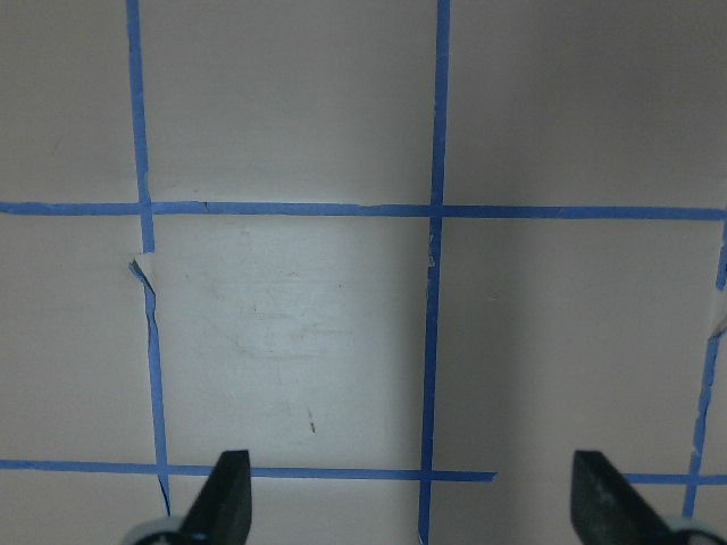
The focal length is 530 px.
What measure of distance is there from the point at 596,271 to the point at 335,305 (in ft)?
0.731

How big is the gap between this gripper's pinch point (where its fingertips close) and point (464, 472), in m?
0.351

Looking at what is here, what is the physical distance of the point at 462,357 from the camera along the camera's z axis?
45.9 centimetres

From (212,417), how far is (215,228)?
0.561 ft

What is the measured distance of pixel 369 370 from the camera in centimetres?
46.2

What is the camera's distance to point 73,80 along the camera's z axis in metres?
0.419

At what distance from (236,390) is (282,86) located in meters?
0.262

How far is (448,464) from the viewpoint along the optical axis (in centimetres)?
47.9

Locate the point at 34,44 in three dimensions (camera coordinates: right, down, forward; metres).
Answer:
(-0.264, -0.180, 0.414)

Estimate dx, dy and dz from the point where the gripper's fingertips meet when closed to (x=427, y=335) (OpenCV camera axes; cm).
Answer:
(3.9, -0.3, 29.5)

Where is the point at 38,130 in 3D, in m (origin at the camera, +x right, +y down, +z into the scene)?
(-0.269, -0.116, 0.427)

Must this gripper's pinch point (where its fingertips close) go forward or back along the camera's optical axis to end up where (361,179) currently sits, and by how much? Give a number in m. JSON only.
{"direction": "forward", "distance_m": 0.270}

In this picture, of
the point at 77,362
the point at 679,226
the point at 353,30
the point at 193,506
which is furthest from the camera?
the point at 77,362

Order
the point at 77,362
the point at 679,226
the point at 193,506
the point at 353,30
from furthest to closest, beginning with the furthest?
the point at 77,362, the point at 679,226, the point at 353,30, the point at 193,506

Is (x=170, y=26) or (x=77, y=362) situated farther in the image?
(x=77, y=362)

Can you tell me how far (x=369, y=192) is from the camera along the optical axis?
0.432 meters

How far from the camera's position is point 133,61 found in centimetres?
41.5

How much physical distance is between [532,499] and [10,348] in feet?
1.605

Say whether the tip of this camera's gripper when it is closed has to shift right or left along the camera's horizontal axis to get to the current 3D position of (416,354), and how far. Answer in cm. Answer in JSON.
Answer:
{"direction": "right", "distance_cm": 3.0}

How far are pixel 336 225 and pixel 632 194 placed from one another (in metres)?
0.244

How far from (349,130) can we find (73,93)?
0.733 ft

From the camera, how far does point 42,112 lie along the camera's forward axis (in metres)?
0.424

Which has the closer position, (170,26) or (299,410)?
(170,26)

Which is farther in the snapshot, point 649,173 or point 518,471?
point 518,471

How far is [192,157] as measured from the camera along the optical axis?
1.408 ft

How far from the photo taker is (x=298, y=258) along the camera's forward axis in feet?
1.456

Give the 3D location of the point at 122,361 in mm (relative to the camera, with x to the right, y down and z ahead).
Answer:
(-218, 80, 464)
